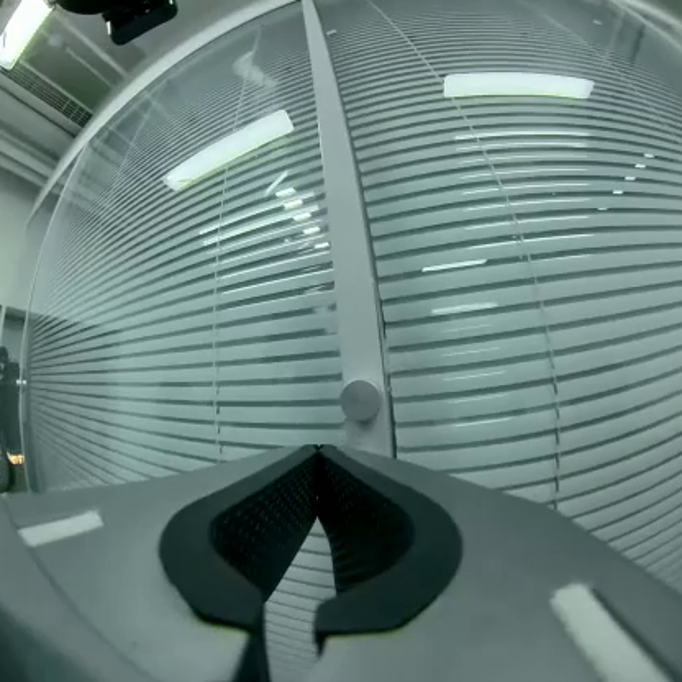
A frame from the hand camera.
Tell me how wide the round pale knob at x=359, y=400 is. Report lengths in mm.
30 mm
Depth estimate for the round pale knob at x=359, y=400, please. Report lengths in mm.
176 mm
